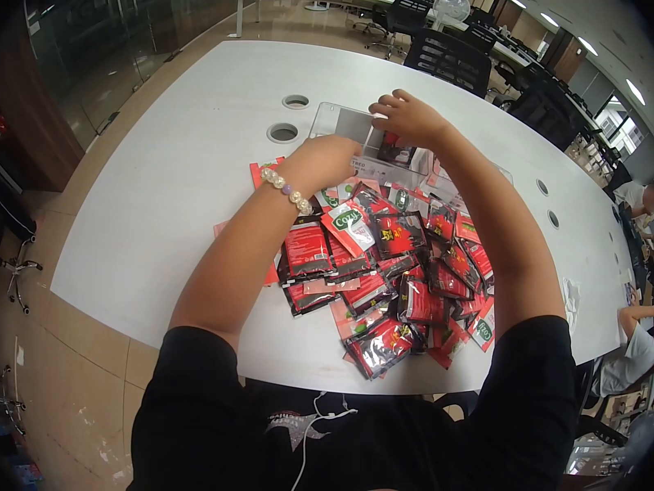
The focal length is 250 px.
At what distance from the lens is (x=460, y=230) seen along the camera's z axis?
0.408 metres

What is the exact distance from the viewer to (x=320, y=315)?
13.08 inches

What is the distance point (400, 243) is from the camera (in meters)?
0.351

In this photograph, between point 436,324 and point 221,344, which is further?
point 436,324

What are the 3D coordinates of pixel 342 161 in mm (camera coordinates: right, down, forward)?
(19, -99, 287)

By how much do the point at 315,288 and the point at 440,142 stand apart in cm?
27.0

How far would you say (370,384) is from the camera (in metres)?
0.301

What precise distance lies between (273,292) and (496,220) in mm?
294

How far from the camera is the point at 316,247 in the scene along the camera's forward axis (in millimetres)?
343

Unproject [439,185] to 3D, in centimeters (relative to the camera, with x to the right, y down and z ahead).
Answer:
(22.2, -11.7, 44.9)

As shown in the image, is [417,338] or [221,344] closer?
[221,344]

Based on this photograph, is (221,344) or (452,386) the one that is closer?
(221,344)

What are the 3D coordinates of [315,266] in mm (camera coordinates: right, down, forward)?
(-16, 27, 326)

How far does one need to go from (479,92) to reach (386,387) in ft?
3.997

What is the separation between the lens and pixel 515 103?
3.434 feet

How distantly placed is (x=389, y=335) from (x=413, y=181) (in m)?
0.283

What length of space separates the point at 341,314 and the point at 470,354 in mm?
229

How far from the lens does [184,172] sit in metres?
0.401

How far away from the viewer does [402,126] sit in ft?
1.137

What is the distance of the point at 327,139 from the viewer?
10.90 inches

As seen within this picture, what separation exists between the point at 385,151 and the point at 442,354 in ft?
1.221
